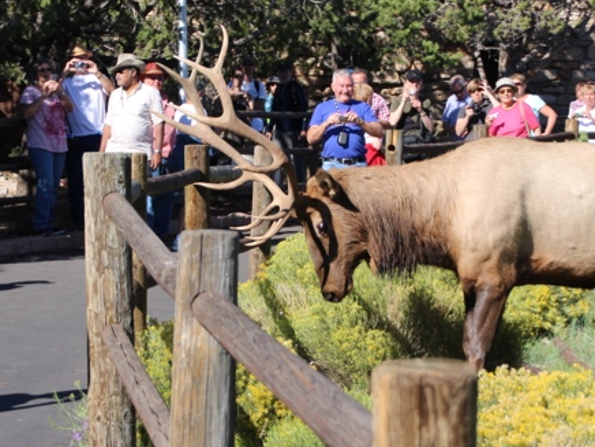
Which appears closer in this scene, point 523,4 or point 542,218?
point 542,218

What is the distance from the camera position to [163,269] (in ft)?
13.2

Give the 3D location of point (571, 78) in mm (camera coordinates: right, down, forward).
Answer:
(6116, -3232, 29169)

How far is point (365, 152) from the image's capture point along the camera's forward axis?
1155 cm

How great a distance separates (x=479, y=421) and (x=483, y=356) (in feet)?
5.61

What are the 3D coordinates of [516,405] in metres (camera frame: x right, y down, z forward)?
(0.83, 0.69, 4.98)

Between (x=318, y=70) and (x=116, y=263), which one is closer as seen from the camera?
(x=116, y=263)

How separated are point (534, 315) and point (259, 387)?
2998mm

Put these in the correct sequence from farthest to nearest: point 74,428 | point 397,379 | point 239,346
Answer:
point 74,428
point 239,346
point 397,379

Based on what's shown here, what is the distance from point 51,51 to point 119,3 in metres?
1.13

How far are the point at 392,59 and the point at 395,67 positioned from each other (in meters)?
0.73

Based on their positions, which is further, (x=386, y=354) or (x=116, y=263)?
(x=386, y=354)

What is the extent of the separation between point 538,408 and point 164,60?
12892mm

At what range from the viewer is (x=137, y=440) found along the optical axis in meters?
5.79

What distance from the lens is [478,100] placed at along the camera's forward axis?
50.8ft

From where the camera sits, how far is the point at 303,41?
21892 millimetres

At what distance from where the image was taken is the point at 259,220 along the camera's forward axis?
7.13 metres

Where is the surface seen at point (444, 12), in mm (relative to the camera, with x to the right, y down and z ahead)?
(2858, -4091, 25374)

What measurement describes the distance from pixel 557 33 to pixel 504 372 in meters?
22.7

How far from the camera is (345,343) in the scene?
681 centimetres

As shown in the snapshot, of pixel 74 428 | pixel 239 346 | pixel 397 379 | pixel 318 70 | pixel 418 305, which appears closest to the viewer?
pixel 397 379

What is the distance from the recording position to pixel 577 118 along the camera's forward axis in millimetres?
17134

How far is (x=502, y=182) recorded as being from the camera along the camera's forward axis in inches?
259
